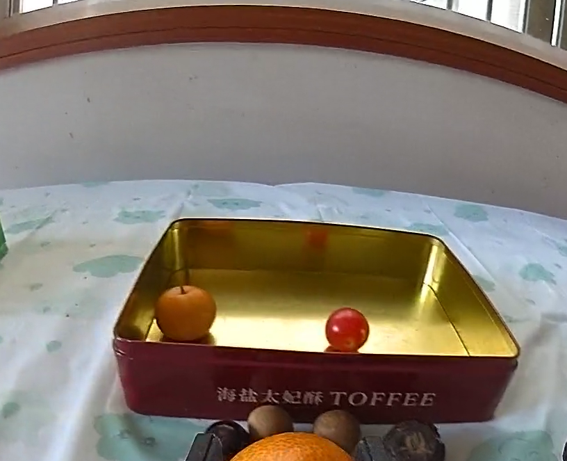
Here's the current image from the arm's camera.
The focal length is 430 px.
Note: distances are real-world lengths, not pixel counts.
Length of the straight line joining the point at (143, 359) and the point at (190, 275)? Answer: 16.6 cm
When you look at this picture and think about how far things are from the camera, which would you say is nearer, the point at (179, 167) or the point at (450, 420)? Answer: The point at (450, 420)
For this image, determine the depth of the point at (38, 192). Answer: 58.1 cm
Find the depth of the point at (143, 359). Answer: 20.4 cm
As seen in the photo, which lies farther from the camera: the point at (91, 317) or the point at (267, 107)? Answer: The point at (267, 107)
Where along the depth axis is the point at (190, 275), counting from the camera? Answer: 36.8 cm
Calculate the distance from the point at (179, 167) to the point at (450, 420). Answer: 64.0 cm
